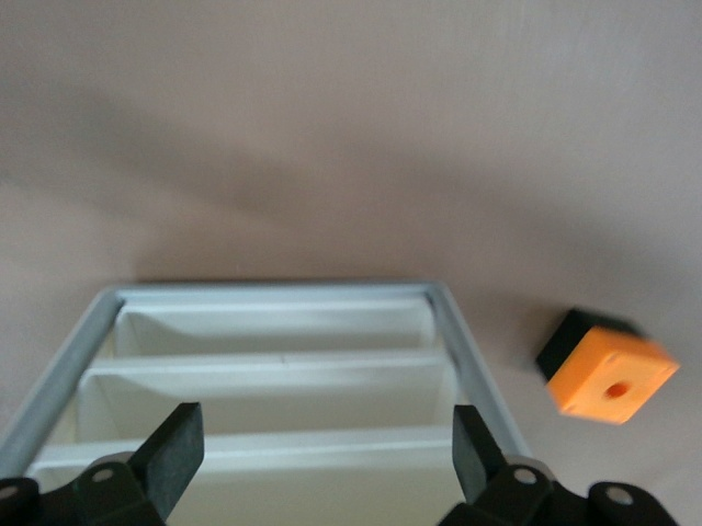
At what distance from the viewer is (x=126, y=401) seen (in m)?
0.293

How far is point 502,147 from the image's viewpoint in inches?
12.41

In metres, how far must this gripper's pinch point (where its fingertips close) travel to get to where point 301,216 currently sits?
0.202

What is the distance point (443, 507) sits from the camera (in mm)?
262

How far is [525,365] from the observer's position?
17.29 inches

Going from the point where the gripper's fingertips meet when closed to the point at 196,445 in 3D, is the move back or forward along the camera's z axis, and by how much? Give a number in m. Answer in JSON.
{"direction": "back", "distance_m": 0.019}

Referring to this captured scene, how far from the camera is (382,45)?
0.274 m

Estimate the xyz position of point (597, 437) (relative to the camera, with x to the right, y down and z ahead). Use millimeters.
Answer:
(295, 207, 512)

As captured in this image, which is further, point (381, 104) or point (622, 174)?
point (622, 174)

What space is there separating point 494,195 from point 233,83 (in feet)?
0.687

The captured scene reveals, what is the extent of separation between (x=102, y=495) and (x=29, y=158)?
29.7 centimetres

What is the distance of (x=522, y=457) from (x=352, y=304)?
246 millimetres

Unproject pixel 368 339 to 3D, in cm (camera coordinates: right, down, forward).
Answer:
(1.2, 6.3, 37.5)

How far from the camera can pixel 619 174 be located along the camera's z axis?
332 mm

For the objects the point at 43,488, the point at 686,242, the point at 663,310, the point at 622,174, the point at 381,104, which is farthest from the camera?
the point at 663,310

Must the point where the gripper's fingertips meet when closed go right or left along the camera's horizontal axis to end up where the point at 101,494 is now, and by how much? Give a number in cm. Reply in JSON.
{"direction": "left", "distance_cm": 4.8}

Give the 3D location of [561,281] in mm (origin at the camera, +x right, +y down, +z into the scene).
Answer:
(187, 12, 384)

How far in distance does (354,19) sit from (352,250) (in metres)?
0.168

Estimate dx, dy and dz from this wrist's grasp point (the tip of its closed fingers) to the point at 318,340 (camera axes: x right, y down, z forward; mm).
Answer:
(-21, 1, 206)

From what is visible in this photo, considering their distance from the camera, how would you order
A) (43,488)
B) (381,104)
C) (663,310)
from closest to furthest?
1. (43,488)
2. (381,104)
3. (663,310)

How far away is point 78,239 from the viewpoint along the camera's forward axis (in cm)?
33.5

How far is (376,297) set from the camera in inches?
14.22

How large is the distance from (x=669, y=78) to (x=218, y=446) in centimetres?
38.1

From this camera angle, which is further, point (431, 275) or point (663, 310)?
point (663, 310)

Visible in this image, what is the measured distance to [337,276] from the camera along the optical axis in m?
0.368

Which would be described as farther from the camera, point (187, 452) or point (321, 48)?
point (321, 48)

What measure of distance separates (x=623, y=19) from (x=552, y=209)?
0.444ft
